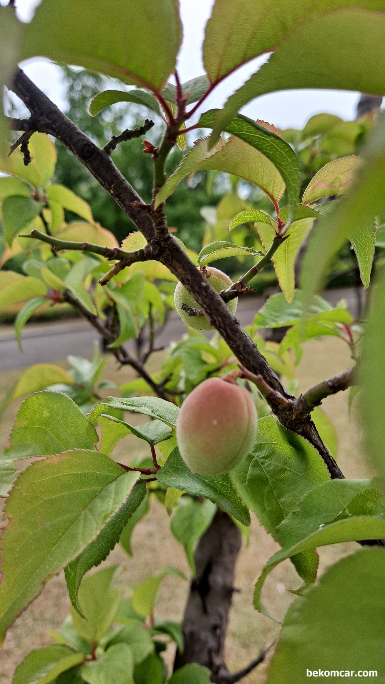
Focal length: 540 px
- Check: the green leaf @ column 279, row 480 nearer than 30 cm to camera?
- yes
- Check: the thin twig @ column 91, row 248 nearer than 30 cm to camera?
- yes
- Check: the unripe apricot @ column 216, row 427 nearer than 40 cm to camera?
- yes
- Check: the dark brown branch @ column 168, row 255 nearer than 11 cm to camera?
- no
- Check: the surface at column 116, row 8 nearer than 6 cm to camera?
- no
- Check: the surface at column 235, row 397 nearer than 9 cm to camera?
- no
